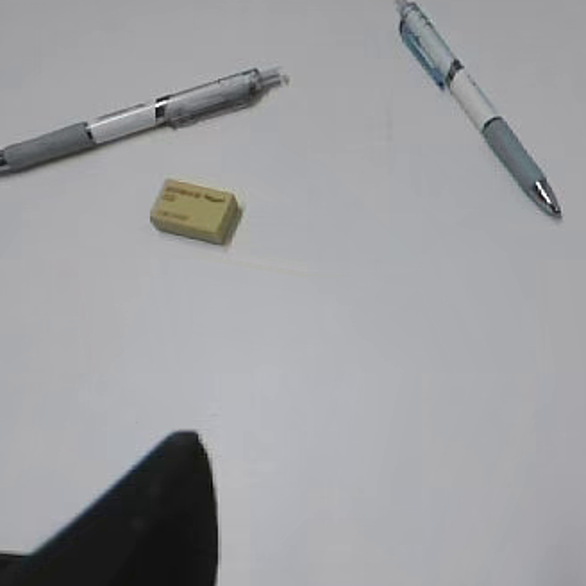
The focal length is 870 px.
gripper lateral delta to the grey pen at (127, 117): Left: 5 inches
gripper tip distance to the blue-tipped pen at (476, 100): 12 inches
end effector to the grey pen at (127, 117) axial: 12 inches
